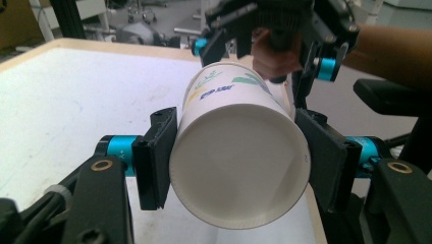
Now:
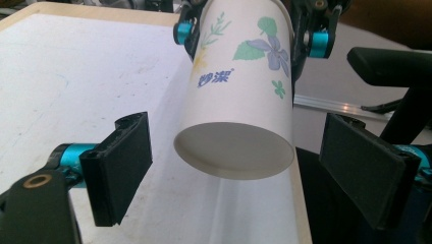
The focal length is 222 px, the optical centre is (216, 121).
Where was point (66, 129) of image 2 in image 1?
[77, 152]
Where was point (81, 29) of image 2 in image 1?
[97, 61]
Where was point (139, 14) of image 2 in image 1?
[151, 49]
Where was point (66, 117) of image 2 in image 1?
[78, 140]
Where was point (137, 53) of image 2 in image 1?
[149, 82]
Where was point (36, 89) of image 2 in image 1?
[50, 114]
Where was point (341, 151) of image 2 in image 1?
on the gripper
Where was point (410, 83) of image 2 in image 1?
[418, 113]
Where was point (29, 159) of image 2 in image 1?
[36, 181]
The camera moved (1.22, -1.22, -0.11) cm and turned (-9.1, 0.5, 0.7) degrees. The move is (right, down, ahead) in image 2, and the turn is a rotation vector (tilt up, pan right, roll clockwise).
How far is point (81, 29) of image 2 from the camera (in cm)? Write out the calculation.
In image 1: (97, 61)
Lens distortion: small
Corrected for the turn = (97, 61) rotated by (9.1, -0.5, -0.7) degrees = (86, 22)
Parallax in y = 22 - 29 = -7 px, too small to triangulate
Depth by eye ≈ 42.9 cm
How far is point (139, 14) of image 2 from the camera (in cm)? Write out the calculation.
In image 1: (151, 49)
Lens distortion: small
Corrected for the turn = (151, 49) rotated by (9.1, -0.5, -0.7) degrees = (143, 8)
Parallax in y = 8 - 14 = -6 px, too small to triangulate
Depth by eye ≈ 50.7 cm
